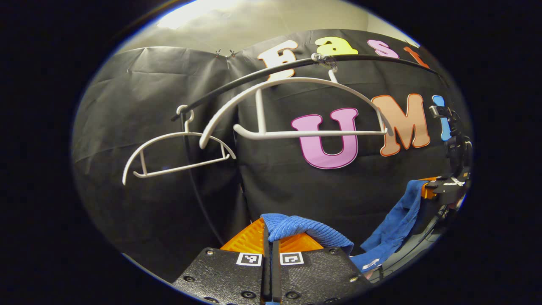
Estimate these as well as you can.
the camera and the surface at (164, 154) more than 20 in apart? no
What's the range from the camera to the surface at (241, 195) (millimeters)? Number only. 734
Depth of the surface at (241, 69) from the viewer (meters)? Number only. 0.754
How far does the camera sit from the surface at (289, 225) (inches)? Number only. 3.7
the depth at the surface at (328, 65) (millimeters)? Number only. 183
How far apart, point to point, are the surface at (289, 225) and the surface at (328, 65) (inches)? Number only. 11.1
